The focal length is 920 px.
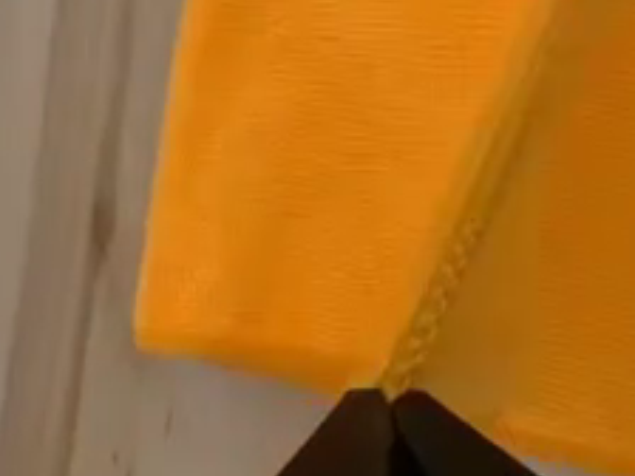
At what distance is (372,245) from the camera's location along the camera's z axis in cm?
21.3

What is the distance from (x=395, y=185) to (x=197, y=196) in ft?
0.16

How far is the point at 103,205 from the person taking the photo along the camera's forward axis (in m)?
0.25

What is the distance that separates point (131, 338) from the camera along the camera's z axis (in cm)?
24.7

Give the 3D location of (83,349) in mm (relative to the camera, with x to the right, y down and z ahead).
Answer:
(-64, 31, 251)

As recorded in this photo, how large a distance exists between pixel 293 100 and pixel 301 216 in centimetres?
2.7

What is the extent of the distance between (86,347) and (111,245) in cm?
2.9

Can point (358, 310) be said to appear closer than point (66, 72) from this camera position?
Yes

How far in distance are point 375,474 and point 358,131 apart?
0.14m

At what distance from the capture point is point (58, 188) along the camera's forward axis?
0.25 m

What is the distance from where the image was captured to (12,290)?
257 millimetres

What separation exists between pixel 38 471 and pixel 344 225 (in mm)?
116

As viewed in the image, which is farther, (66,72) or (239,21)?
(66,72)

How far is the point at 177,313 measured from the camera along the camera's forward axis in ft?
0.73

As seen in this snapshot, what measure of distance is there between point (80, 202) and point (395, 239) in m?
0.09

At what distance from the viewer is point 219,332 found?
219 millimetres

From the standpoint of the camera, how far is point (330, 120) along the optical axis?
216 mm

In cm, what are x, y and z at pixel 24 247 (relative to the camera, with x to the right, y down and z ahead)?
(-8.2, 0.3, 25.6)

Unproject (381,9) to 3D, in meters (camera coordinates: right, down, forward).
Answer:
(0.015, -0.052, 0.214)

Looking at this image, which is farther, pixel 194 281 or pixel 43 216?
pixel 43 216

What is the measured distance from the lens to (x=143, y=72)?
247 millimetres
